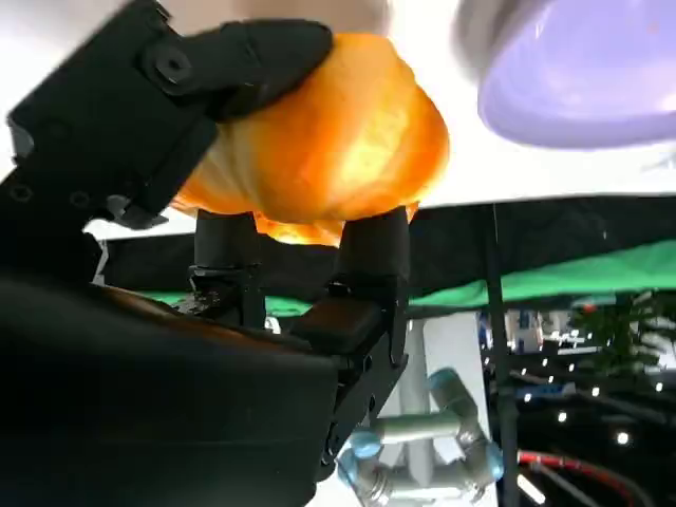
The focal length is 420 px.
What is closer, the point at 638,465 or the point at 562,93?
the point at 562,93

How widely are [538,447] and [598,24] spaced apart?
5483 mm

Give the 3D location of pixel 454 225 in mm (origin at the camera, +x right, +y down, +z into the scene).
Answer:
(218, -60, 776)

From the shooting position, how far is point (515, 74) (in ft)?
0.615

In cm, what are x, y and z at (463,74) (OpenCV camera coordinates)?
(6.1, -9.0, 20.1)

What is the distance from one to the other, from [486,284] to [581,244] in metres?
0.186

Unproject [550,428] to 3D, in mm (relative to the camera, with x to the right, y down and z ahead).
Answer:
(2417, 1949, 4666)

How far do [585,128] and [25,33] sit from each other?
0.885 feet

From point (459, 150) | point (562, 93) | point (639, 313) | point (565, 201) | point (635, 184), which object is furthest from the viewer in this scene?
point (639, 313)

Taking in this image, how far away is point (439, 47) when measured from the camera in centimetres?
17.9

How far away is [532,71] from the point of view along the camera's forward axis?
18.9 cm

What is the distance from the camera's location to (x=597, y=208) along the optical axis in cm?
74.0

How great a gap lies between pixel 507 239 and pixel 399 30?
66.2 cm

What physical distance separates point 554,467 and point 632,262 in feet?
15.989

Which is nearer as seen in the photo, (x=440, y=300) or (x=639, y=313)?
(x=440, y=300)

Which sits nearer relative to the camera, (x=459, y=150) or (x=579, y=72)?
(x=579, y=72)

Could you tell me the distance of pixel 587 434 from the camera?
4.549m

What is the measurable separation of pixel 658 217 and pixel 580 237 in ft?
0.489

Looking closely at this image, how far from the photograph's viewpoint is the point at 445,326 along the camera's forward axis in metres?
1.885

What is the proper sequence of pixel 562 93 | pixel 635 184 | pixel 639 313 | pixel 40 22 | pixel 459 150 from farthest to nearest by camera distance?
pixel 639 313, pixel 635 184, pixel 459 150, pixel 562 93, pixel 40 22

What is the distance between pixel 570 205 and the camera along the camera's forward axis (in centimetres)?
74.1

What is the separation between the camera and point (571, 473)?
4583 millimetres

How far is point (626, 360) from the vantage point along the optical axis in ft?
12.600
